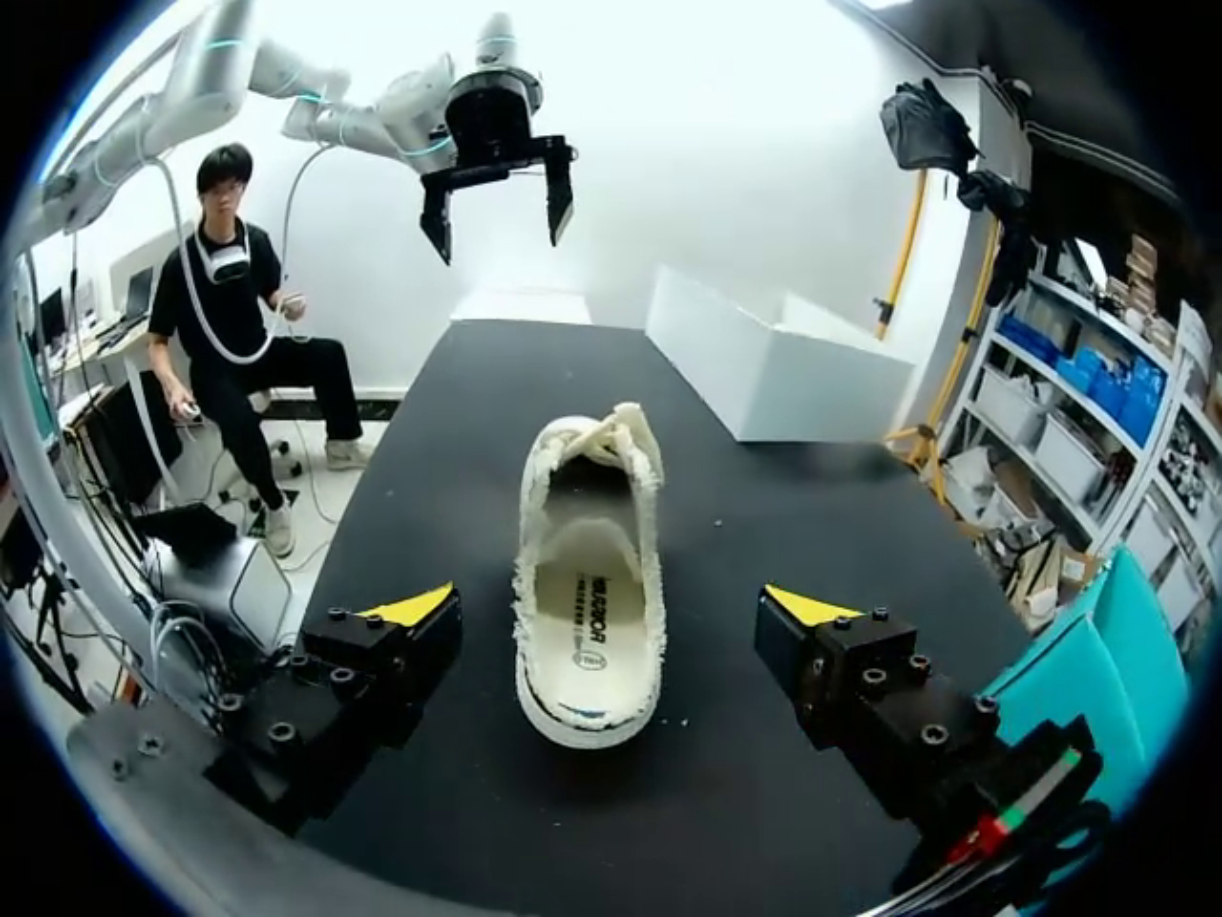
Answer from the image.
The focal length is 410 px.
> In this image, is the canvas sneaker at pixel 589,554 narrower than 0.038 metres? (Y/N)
N
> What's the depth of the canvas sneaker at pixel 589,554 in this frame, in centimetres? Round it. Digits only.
23
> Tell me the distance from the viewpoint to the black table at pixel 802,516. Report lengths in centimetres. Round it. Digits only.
36
